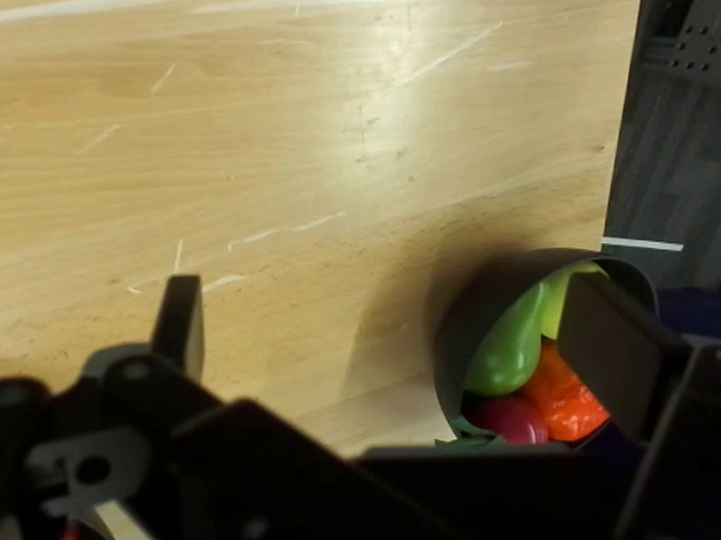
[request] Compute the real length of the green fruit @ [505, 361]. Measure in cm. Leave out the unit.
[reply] 7.2
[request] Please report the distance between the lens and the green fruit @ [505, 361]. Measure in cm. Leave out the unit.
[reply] 42.5
